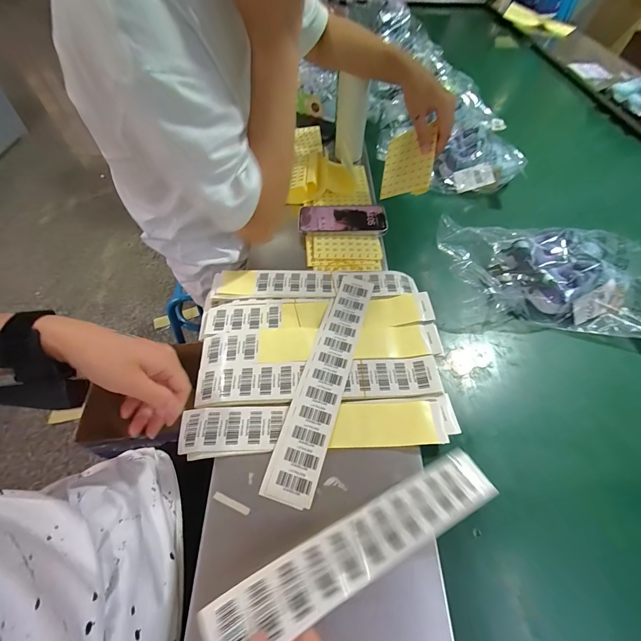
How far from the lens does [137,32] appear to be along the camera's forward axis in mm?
287

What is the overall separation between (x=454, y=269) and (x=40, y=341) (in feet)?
1.706

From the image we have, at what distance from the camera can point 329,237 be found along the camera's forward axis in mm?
542

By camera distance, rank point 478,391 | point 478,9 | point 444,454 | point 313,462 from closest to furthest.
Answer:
point 313,462 → point 444,454 → point 478,391 → point 478,9

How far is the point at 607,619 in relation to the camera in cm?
31.9

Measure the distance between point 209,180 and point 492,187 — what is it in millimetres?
608

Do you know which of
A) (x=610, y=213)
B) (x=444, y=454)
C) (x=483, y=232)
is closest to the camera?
(x=444, y=454)

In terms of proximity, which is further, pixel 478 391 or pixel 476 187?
pixel 476 187

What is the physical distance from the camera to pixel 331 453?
1.175 ft

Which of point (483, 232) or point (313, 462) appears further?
point (483, 232)

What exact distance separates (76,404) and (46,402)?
0.023 m

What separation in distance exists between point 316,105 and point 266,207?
0.424m

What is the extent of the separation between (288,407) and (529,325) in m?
0.404

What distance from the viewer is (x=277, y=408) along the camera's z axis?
1.254 ft

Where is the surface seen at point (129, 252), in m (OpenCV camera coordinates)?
(-0.906, -0.323, 1.456)

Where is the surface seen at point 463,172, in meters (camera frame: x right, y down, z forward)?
(0.315, -0.327, 0.676)

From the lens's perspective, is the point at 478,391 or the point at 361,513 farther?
the point at 478,391

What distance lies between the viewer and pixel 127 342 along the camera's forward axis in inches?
12.21

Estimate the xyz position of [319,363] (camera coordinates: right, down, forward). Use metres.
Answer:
(-0.001, 0.057, 0.410)

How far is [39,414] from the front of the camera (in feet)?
3.328

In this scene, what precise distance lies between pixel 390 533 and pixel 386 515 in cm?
1.5

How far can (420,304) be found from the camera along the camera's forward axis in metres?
0.456

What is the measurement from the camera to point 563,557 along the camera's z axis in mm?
348
